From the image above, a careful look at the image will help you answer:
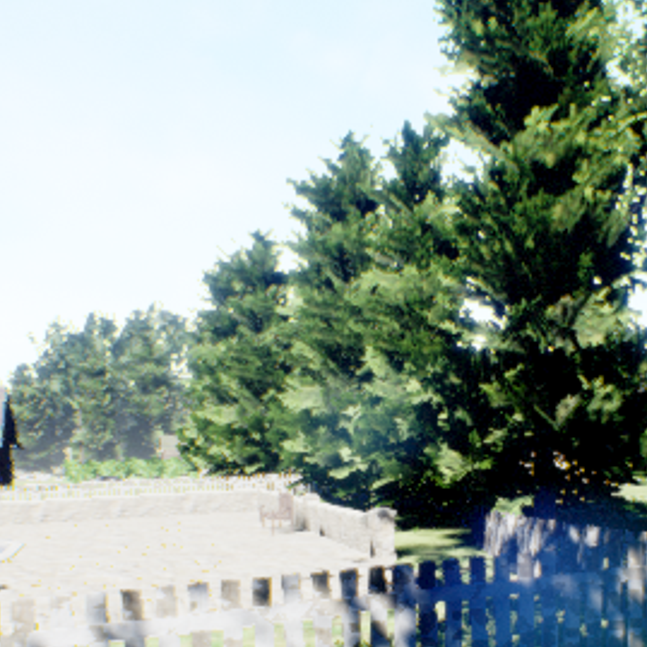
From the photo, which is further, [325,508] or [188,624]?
[325,508]

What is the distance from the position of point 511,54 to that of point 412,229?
580cm

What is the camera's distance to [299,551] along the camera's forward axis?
1663cm

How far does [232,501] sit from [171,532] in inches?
275

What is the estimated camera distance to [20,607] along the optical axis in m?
4.74

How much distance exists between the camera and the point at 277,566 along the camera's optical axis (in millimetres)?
14653

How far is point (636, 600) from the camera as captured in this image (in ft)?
18.9

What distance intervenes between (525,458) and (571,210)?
5039 mm

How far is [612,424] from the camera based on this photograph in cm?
1371

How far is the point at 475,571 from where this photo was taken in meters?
5.48

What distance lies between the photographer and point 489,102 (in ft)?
54.1

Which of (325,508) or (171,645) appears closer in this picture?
(171,645)

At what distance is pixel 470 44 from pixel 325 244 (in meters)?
10.6

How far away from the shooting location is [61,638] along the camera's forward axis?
472 centimetres

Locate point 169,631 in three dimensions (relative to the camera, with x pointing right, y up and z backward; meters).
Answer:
(-1.00, -2.00, -4.87)

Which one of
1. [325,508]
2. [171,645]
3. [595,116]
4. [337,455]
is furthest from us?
[337,455]

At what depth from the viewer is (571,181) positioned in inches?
616

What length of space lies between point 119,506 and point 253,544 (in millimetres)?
11400

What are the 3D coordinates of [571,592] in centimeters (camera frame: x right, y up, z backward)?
(196, -212, -564)

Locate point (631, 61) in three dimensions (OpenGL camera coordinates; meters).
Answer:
(11.77, 9.62, -30.67)

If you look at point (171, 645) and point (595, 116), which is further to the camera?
point (595, 116)

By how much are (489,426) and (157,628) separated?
1114cm

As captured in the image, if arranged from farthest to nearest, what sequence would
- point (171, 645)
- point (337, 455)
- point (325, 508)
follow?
1. point (337, 455)
2. point (325, 508)
3. point (171, 645)
